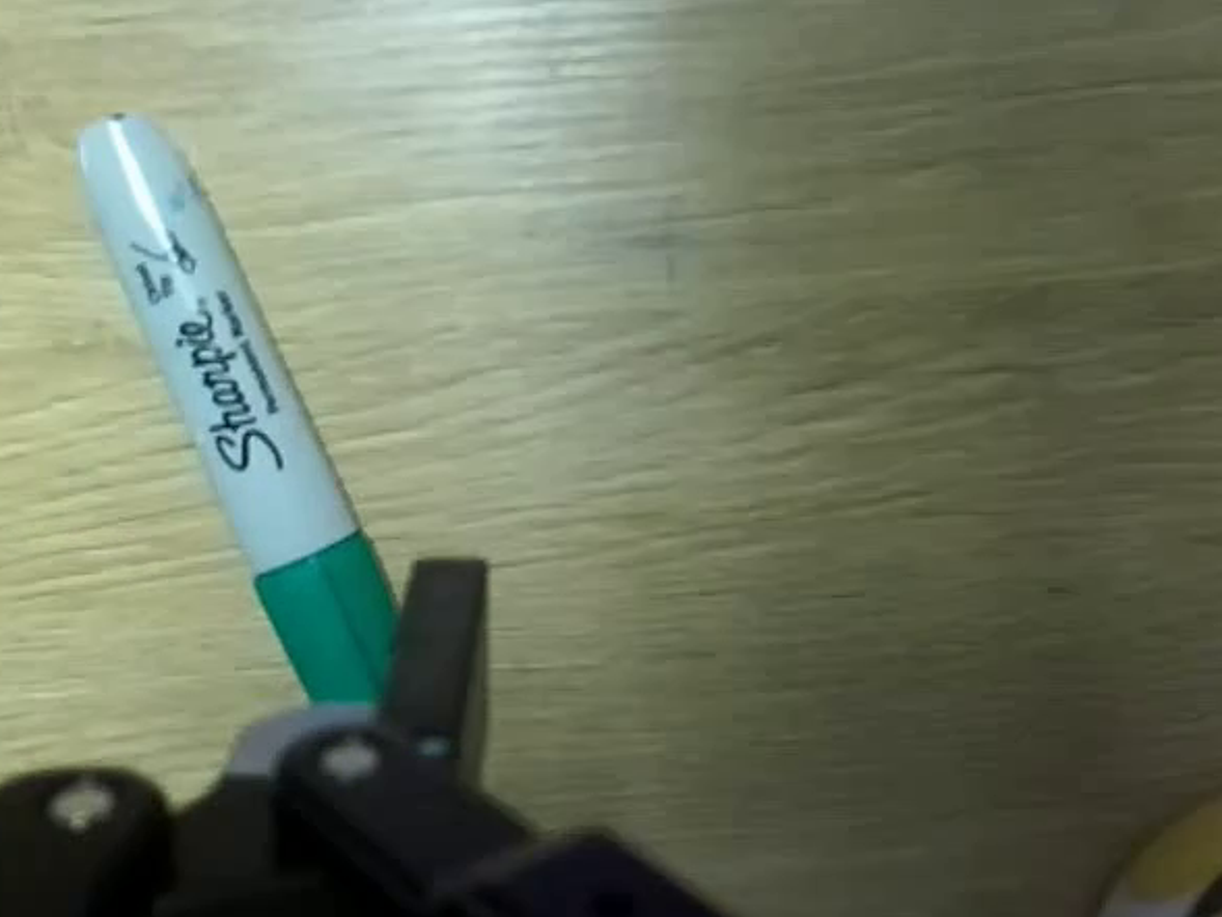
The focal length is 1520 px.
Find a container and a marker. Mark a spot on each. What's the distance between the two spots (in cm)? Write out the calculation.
Container: pixel (1200, 884), depth ≈ 27.9 cm
Marker: pixel (220, 351), depth ≈ 28.7 cm
Gap across the image ≈ 20.6 cm
Depth gap = 28.7 − 27.9 = 0.8 cm
Total distance = √(gap across the image² + depth gap²) = √(20.6² + 0.8²) = 20.6 cm
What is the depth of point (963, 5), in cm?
28.7
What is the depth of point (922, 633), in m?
0.304
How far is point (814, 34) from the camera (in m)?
0.289
